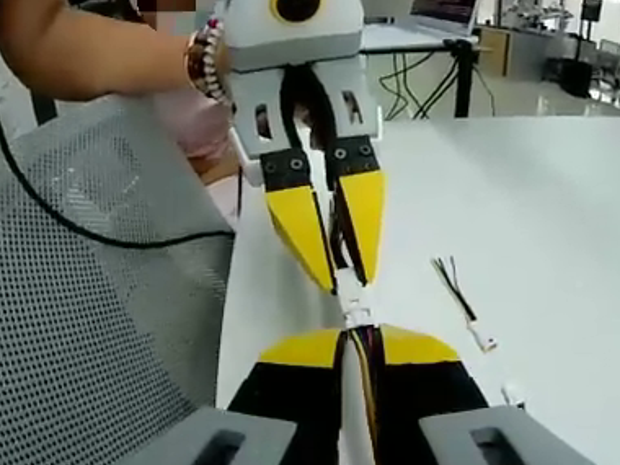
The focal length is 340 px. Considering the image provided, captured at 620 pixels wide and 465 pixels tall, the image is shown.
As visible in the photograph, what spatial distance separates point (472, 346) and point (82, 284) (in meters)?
0.254

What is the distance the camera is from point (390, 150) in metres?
0.478

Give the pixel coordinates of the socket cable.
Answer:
(367, 410)

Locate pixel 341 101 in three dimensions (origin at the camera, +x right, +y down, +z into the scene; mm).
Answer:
(16, -69, 172)

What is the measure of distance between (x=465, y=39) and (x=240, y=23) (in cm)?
47.5

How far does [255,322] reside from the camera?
25.2cm

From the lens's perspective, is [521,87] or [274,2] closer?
[274,2]

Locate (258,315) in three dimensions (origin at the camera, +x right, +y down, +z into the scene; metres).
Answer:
(-0.040, 0.064, 0.258)

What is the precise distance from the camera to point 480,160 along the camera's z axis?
0.429 metres

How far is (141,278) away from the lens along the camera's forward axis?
0.226 meters

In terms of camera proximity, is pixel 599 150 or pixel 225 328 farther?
pixel 599 150

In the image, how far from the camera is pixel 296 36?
0.531ft

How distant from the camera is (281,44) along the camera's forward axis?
6.52 inches

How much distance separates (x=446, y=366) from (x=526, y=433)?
33mm

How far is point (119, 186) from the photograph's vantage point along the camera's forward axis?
0.755ft

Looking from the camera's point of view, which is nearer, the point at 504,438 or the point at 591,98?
the point at 504,438

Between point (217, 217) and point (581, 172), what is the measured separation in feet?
1.609

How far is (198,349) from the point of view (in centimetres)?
24.6
